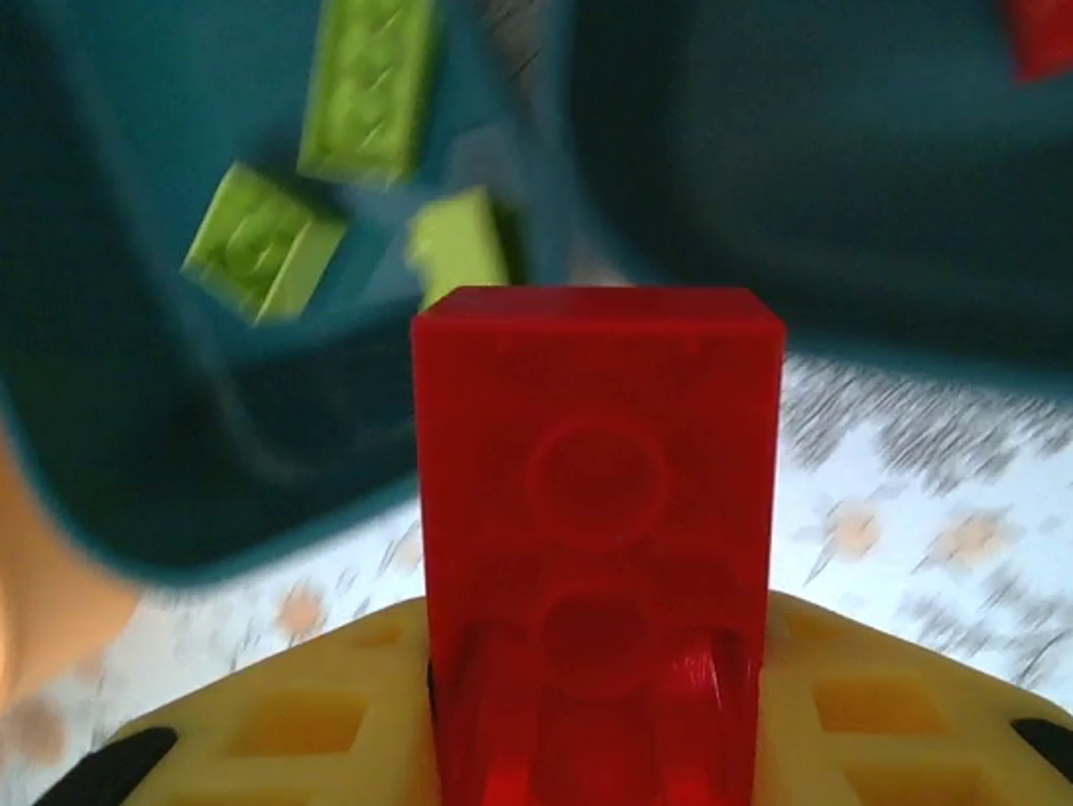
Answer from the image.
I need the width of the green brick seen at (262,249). around 0.037 m
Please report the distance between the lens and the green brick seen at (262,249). around 0.224 m
